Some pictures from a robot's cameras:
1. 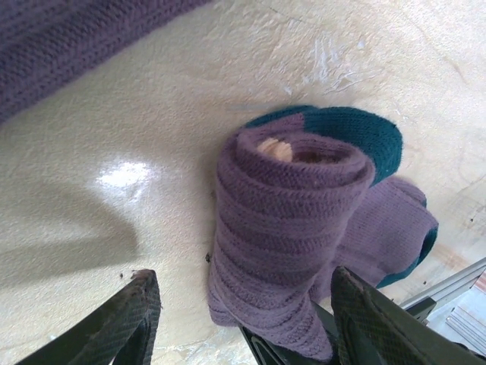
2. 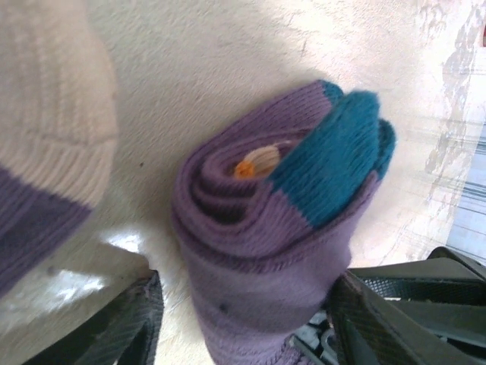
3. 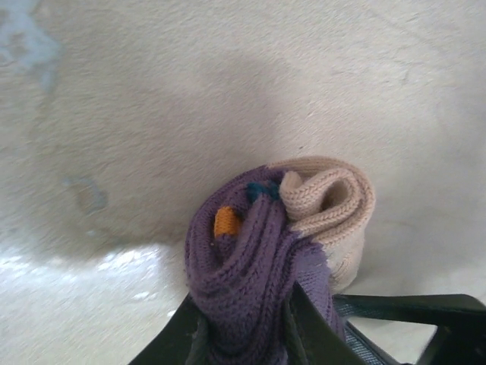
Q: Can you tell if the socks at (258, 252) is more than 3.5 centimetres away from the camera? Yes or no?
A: yes
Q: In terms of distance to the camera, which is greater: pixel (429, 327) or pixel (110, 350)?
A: Pixel (429, 327) is further away.
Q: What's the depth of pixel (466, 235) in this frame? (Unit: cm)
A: Its depth is about 20.2 centimetres.
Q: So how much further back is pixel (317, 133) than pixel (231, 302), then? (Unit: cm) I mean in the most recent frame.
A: Pixel (317, 133) is 5.7 centimetres farther back.
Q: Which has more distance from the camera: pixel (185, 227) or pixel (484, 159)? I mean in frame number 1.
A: Pixel (484, 159).
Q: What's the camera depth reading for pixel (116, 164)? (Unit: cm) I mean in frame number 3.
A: The camera is 9.3 centimetres from pixel (116, 164).
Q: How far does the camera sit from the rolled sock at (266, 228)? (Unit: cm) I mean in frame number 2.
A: 7.2 centimetres, roughly.
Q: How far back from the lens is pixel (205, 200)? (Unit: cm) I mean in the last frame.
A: I'd say 10.7 centimetres.
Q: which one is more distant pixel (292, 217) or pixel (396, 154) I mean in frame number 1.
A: The more distant is pixel (396, 154).
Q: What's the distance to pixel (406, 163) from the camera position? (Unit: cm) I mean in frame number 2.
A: Estimated at 23.7 centimetres.
